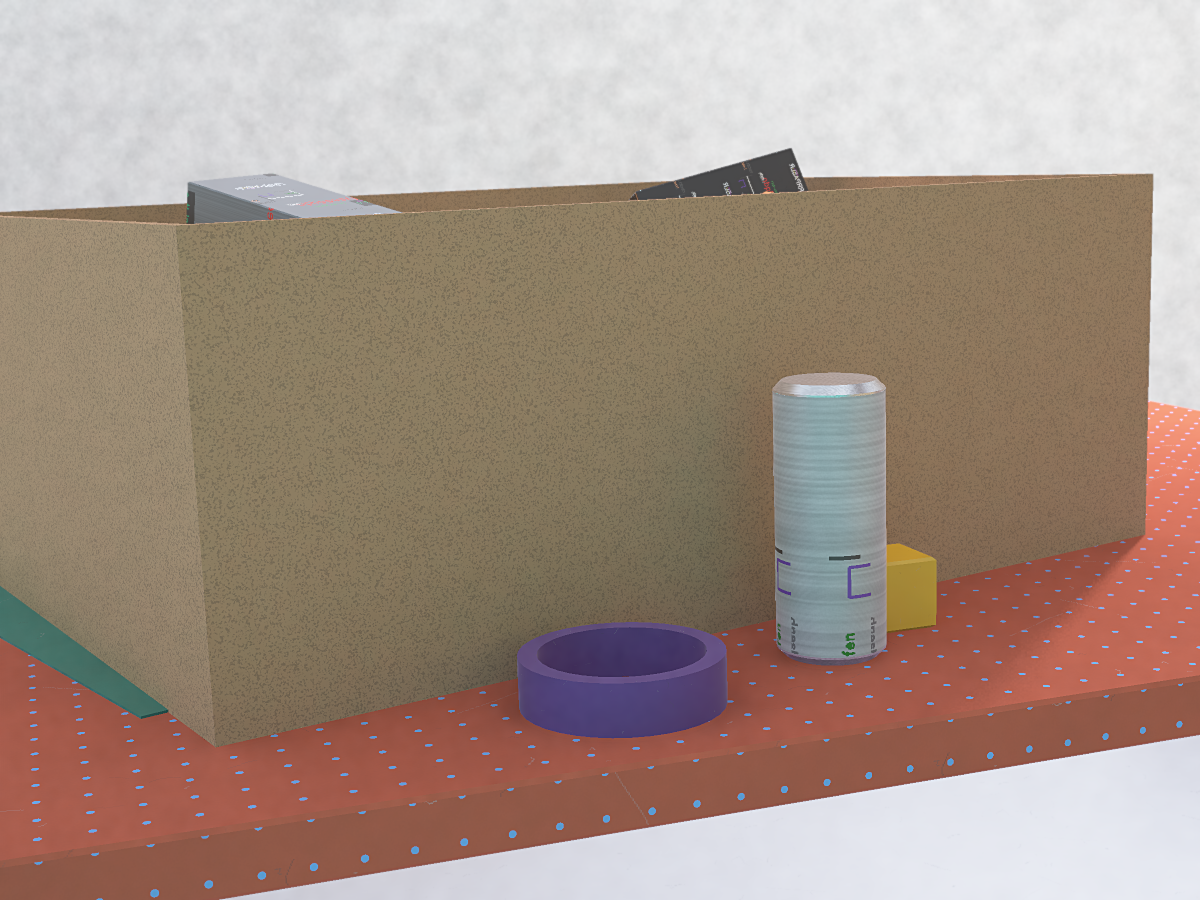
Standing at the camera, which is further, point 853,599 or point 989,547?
point 989,547

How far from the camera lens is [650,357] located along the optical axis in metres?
0.817

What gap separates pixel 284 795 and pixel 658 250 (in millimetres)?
315

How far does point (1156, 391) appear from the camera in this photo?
3.484 metres

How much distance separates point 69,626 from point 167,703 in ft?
0.491

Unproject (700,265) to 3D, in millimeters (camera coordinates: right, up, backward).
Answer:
(49, 90, -827)

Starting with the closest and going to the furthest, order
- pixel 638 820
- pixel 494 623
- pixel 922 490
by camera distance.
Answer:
pixel 638 820
pixel 494 623
pixel 922 490

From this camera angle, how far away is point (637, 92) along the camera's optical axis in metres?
3.511

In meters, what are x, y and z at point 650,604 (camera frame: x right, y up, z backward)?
(0.025, -0.076, -0.836)

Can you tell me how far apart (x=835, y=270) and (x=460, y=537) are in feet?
0.824

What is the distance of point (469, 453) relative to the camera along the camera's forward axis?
0.768 metres

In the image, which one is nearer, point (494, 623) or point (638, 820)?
point (638, 820)

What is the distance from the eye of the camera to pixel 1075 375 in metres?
0.988

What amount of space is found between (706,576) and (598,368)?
0.418 ft

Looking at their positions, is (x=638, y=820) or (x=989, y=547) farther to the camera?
(x=989, y=547)

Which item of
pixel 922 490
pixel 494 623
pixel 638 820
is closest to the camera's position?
pixel 638 820

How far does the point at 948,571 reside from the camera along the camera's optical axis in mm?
949

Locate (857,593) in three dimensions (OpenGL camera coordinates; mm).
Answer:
(121, -67, -792)

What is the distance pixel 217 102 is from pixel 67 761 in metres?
3.109

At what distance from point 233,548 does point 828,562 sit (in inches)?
10.72

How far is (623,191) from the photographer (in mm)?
1266

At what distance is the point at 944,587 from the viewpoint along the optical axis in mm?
934

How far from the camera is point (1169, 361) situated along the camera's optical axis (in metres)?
3.470
